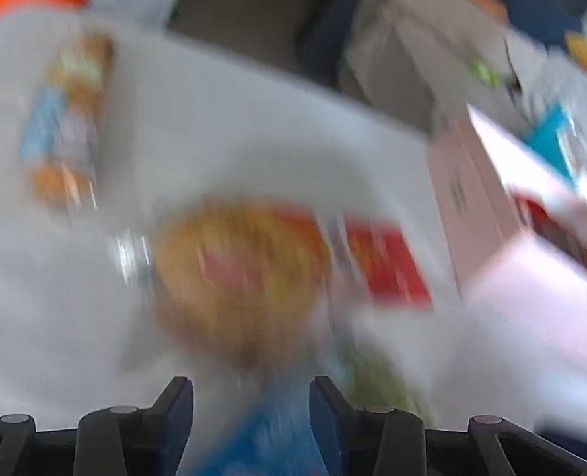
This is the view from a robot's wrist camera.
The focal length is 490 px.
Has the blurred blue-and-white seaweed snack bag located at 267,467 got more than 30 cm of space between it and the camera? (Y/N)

N

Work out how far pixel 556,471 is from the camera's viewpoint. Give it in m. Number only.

0.07

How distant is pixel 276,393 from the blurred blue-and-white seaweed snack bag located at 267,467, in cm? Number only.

3

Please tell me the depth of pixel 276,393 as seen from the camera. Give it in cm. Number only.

19

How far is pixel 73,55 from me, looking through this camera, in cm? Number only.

26

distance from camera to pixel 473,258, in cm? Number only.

34

